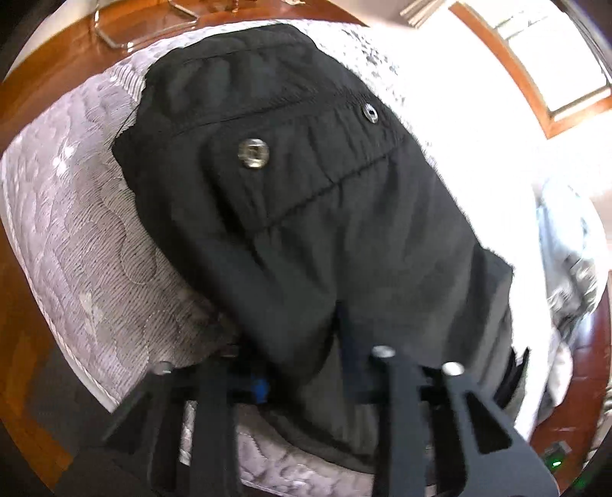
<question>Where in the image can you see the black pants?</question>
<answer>(306, 214)</answer>
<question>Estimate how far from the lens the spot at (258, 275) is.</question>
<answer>3.7 inches</answer>
